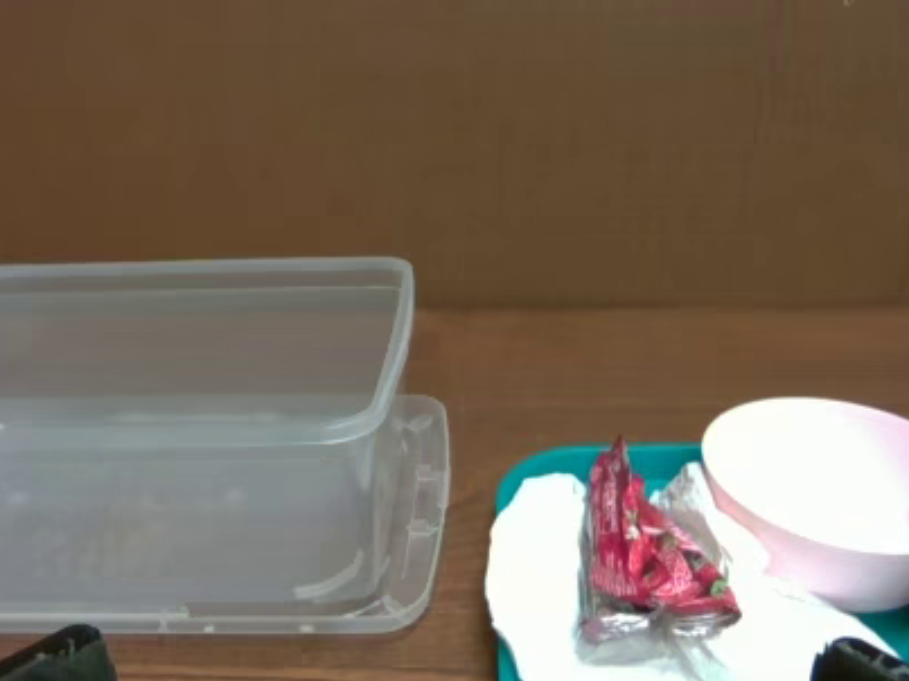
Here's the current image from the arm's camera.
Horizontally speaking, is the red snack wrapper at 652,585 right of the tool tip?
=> Yes
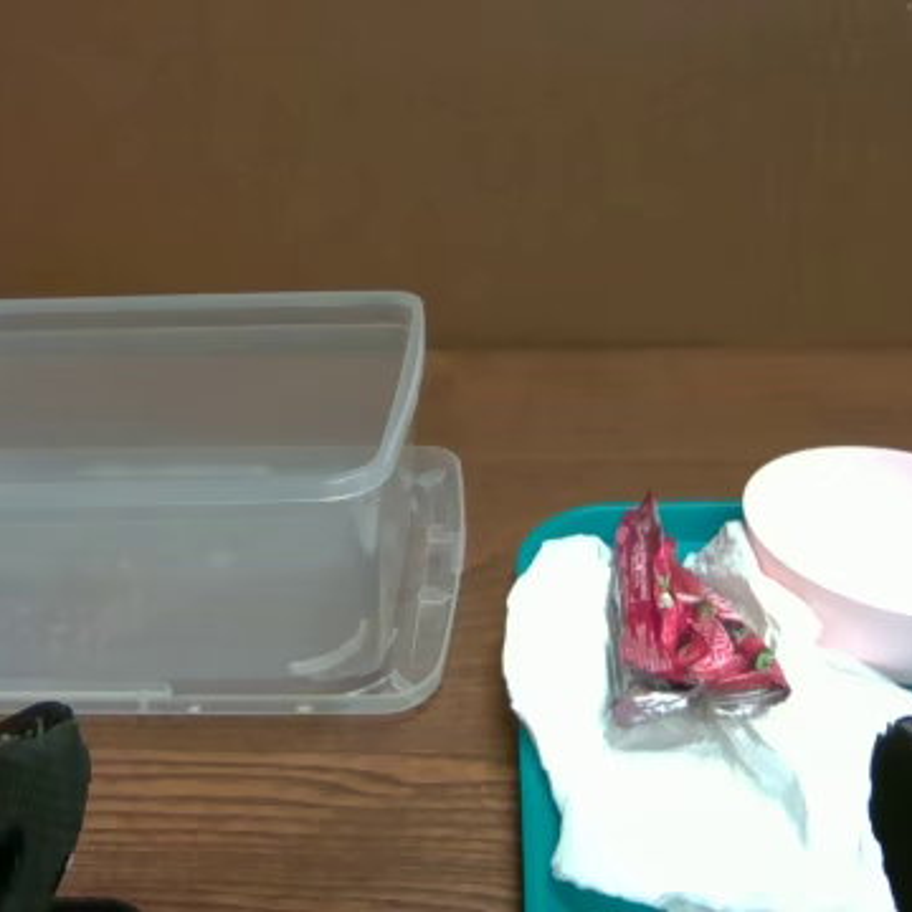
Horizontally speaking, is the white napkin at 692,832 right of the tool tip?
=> Yes
